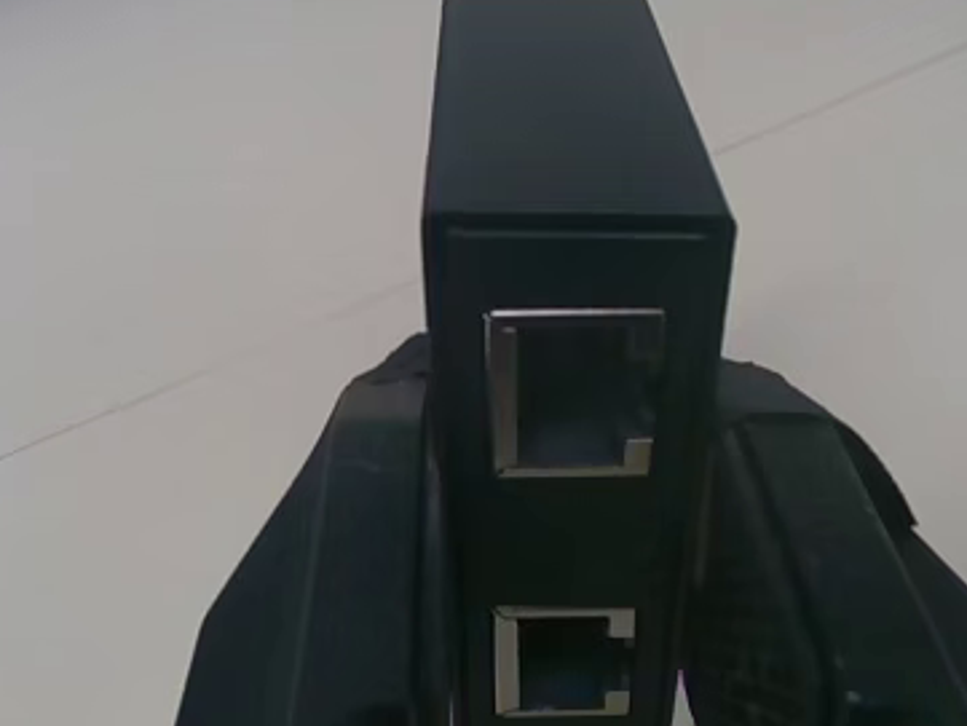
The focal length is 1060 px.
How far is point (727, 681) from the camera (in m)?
0.072
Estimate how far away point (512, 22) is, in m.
0.095
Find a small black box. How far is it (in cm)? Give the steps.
Location: (579, 229)
Opposite edges: (435, 372), (716, 372)
Size in pixels = 716 - 435 = 281 px
Physical size: about 1.9 cm
Depth = focal length * physical size / size in pixels = 1060 * 1.9 / 281 = 7.2 cm
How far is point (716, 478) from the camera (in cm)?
7.4
